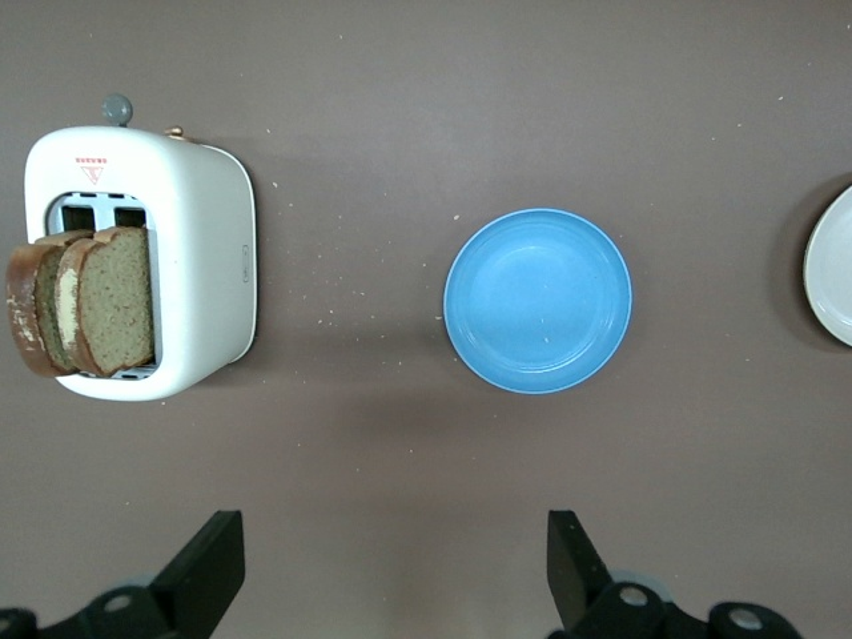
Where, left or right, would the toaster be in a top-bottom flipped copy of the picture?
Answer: left
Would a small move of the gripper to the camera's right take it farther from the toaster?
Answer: yes
